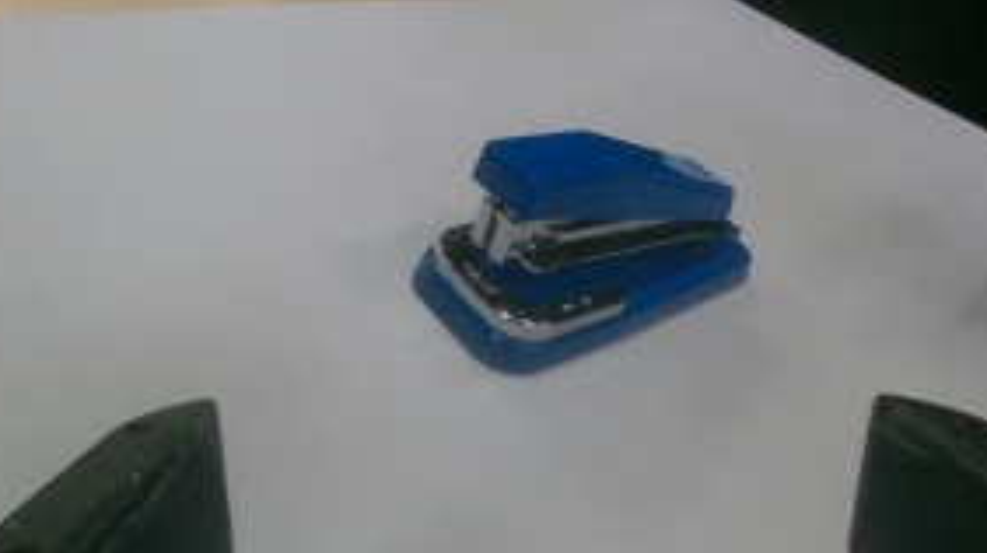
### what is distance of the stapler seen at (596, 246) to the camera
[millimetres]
247 mm

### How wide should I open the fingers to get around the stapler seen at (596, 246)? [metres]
0.069 m

